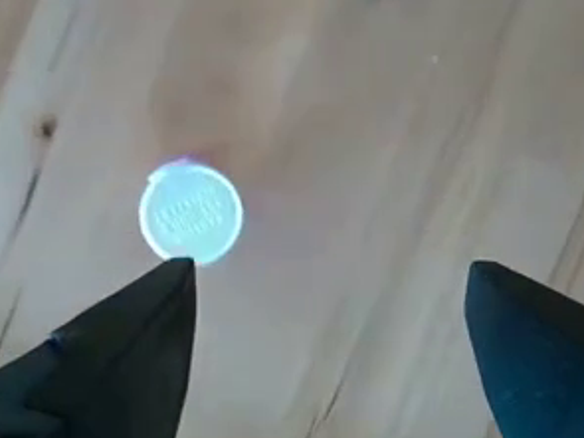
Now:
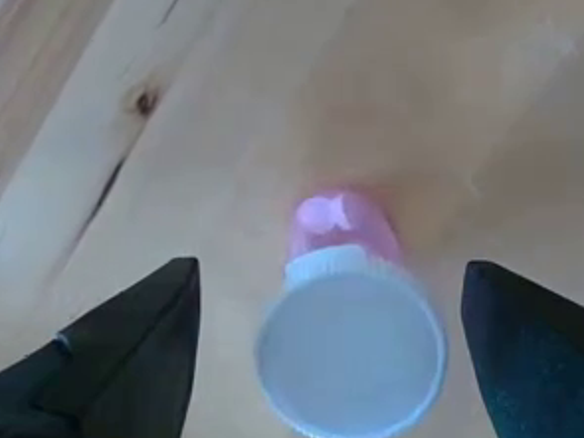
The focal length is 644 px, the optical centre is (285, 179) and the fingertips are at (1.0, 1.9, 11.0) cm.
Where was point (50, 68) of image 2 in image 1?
out of view
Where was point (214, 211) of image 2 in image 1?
[104, 194]
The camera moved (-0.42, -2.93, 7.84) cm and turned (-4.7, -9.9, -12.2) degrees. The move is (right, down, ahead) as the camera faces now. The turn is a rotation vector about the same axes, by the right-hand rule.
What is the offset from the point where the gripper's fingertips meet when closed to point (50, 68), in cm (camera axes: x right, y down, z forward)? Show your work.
Same point in image 1: out of view, so can't triangulate
Depth ≈ 13.9 cm
Right of the camera = (x - centre x) × depth / focal length = (50 - 285) × 13.9 / 644 = -5.1 cm
Down from the camera = (y - centre y) × depth / focal length = (68 - 179) × 13.9 / 644 = -2.4 cm
Offset = (right, down, depth) - fingertips = (-5.1, -2.4, 13.9) - (1.0, 1.9, 11.0) = (-6.1, -4.3, 2.9) cm
Would the fingertips close on that exact spot? no
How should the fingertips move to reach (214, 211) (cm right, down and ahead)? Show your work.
Same point in image 1: (104, 194)
Lens distortion: small
Corrected for the turn = (104, 194) rotated by (4.7, 9.9, 12.2) degrees = (225, 116)
Parallax in y = 116 - 211 = -95 px
Pixels from centre = 116 - 179 = -63 px
Depth = (focal length × move down - pixels from centre × move ahead) / parallax = (644 × (-2.93) - (-63) × 7.84) / (-95) = (-1886.92 - (-493.92)) / (-95) = -1393 / (-95) = 14.7 cm
Right of the camera = (x - centre x) × depth / focal length = (214 - 285) × 14.7 / 644 = -1.6 cm
Down from the camera = (y - centre y) × depth / focal length = (211 - 179) × 14.7 / 644 = 0.7 cm
Offset = (right, down, depth) - fingertips = (-1.6, 0.7, 14.7) - (1.0, 1.9, 11.0) = (-2.6, -1.2, 3.7) cm
Would the fingertips close on that exact spot? no
